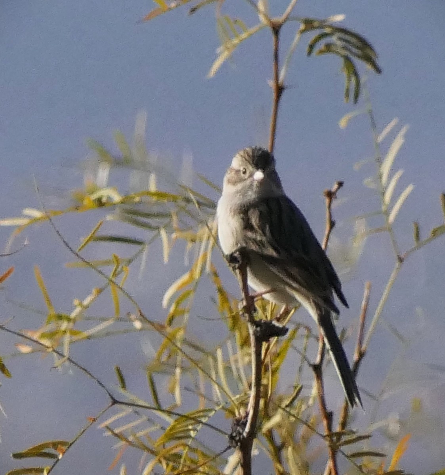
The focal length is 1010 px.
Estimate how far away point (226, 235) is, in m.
0.445
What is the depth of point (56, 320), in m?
0.351
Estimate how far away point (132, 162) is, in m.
0.374
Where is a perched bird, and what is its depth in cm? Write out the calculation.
Pixel: (279, 249)
Edges: (232, 160), (359, 403)
Span in pixels = sqrt((359 - 232)^2 + (403 - 160)^2) = 274 px
Actual span: about 12.0 cm
Distance = focal length * actual span / span in pixels = 1010 * 12.0 / 274 = 44.2 cm
